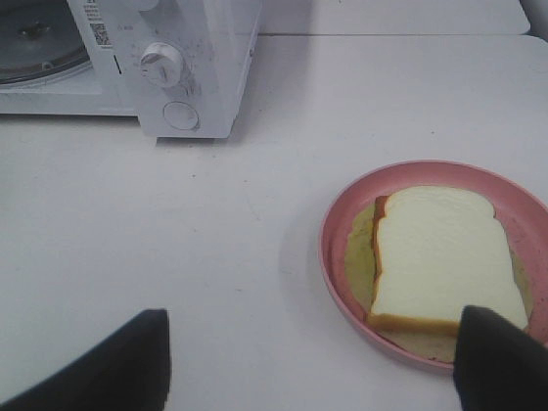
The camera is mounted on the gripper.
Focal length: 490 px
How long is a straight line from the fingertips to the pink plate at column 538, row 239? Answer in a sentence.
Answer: Measured from the fingertips, the pink plate at column 538, row 239 is 35.9 cm away.
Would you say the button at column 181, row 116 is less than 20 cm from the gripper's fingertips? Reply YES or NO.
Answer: NO
